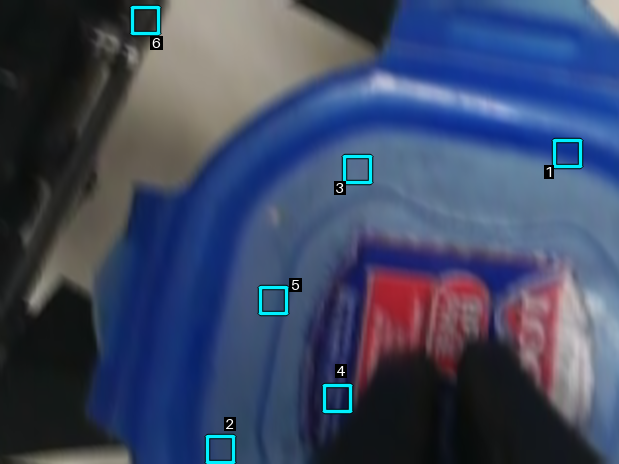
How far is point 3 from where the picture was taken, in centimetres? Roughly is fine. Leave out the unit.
12
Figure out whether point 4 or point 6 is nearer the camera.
point 4
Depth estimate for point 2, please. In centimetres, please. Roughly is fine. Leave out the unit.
12
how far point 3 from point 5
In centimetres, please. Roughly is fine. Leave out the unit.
2
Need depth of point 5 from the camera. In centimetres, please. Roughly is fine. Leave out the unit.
12
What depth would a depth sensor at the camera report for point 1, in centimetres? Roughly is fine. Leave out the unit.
12
